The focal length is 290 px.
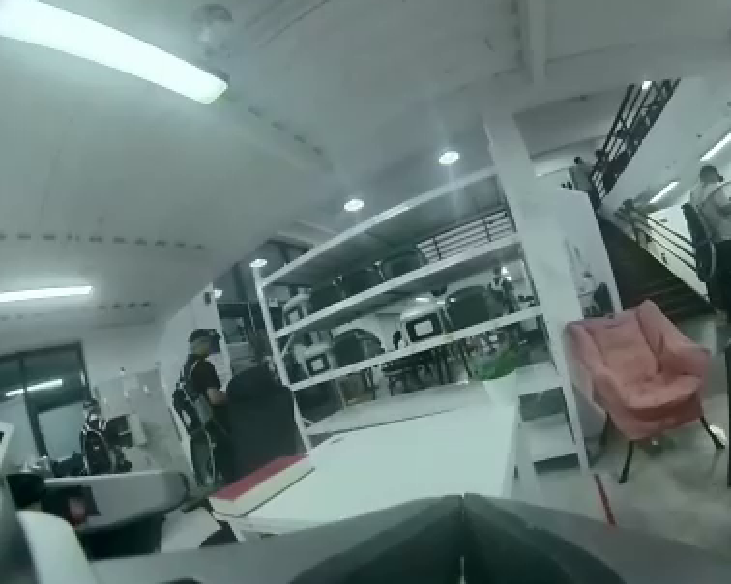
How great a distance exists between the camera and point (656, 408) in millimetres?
802

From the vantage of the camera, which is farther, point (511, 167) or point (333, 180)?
point (333, 180)

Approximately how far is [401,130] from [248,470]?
103.66 inches

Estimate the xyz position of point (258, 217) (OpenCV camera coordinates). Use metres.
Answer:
(-1.139, -0.792, 3.243)

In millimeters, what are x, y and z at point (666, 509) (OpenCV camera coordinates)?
(1175, 857, 541)

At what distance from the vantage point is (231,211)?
310.4 centimetres

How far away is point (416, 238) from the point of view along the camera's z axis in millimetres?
2341

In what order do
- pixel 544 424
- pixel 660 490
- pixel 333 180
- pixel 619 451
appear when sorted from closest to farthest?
1. pixel 660 490
2. pixel 619 451
3. pixel 544 424
4. pixel 333 180

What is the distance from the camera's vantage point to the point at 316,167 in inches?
100.87

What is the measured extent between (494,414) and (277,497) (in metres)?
0.625

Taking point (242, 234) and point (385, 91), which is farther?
point (242, 234)

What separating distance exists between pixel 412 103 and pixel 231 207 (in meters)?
1.942

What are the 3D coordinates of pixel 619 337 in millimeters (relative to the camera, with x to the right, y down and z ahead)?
(1520, 212, 1315)

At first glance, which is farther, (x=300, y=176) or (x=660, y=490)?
(x=300, y=176)

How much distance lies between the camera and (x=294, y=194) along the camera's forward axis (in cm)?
299.9

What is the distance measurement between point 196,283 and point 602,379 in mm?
4503

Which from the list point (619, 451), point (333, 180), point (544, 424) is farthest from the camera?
point (333, 180)

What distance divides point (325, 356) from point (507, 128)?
7.056 ft

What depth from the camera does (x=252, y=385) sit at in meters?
1.428

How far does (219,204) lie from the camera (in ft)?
9.564

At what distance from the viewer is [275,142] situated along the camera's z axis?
2.185 meters

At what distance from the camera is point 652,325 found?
1.177 metres

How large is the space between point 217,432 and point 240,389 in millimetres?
1236
